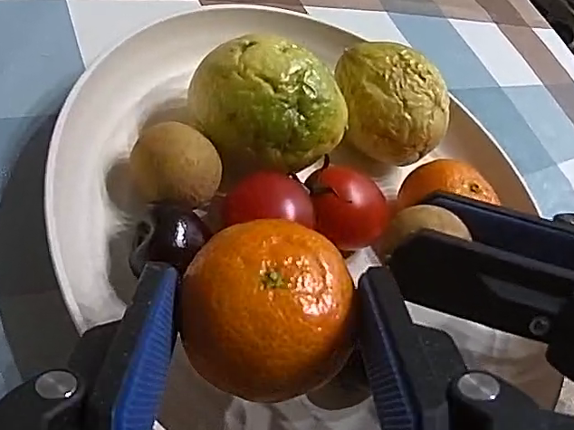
Seen from the camera, the cream plate lies at a depth of 7 inches.
Measured from the camera, the tangerine is 4 inches away.
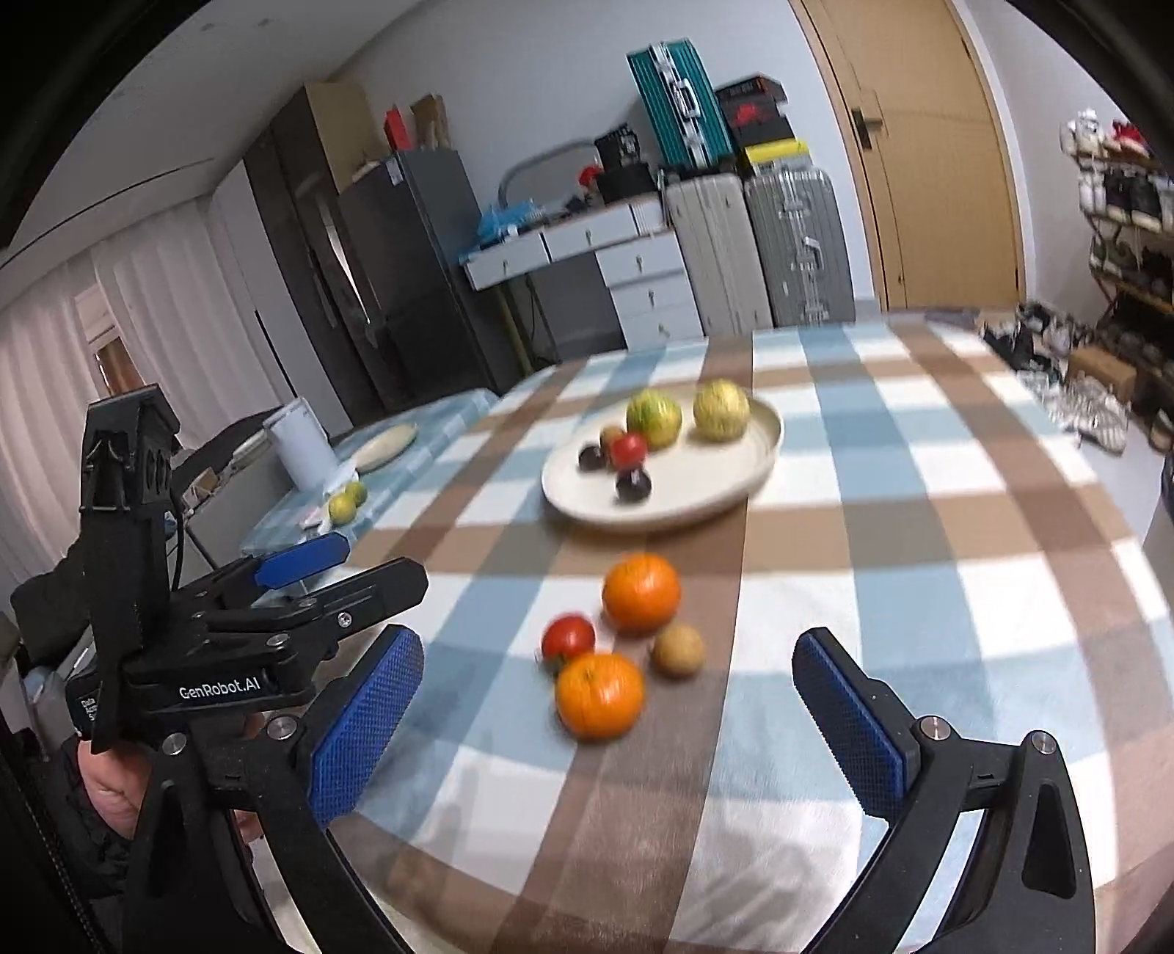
Seen from the camera, the small brown fruit seen at column 610, row 437 lies at a depth of 16 inches.
Measured from the camera, the green-yellow fruit seen at column 654, row 419 is 15 inches away.
